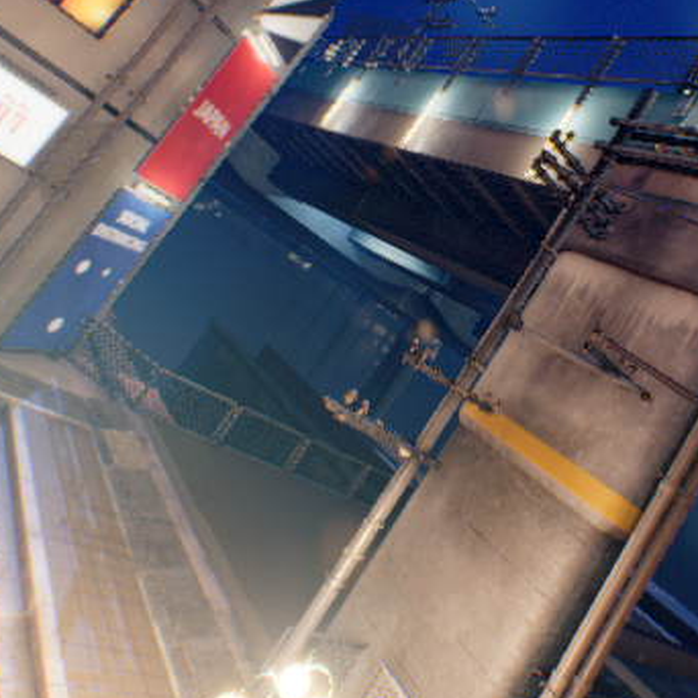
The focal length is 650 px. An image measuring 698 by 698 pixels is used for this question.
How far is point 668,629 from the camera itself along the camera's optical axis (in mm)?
35799

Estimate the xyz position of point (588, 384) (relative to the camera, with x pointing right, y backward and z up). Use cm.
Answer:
(342, -904, -48)

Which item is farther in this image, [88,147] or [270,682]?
[88,147]

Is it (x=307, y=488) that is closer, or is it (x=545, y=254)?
(x=545, y=254)

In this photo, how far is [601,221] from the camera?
883cm

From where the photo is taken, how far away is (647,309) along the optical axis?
28.8ft

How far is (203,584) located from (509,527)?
207 inches

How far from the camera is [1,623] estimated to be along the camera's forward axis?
30.4 feet

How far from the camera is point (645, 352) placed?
8.57m

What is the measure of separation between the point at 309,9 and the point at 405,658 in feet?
49.4

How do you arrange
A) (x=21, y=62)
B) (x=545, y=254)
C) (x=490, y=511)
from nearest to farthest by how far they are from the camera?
(x=545, y=254), (x=490, y=511), (x=21, y=62)

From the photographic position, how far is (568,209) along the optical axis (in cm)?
830

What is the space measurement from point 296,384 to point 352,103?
14.2m

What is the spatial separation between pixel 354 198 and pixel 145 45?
11612 millimetres

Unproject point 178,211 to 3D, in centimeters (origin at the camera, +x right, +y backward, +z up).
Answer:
(-450, -1838, 389)

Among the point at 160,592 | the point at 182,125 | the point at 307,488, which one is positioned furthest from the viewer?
the point at 307,488

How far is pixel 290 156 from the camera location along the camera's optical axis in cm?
3039

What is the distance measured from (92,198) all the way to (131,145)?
4.65 ft

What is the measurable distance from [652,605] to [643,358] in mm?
34019

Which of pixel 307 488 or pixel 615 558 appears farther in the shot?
pixel 307 488

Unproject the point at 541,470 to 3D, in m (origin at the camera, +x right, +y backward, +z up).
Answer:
(2.70, -9.08, -1.62)

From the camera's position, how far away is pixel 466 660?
892 cm

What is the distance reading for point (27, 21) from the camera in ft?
43.2
